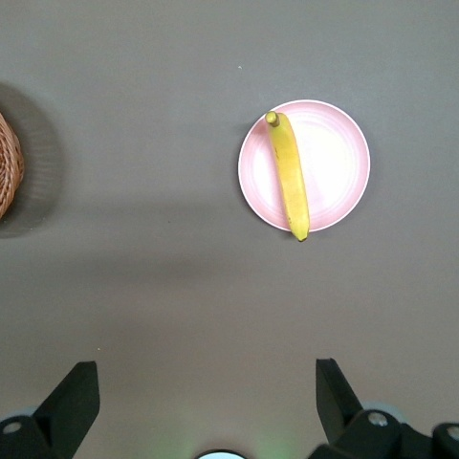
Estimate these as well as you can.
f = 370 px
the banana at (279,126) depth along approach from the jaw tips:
0.35 metres
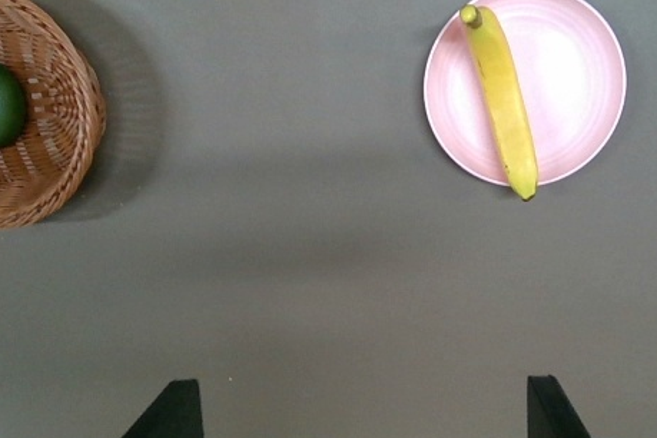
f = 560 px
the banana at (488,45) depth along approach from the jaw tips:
0.35 metres
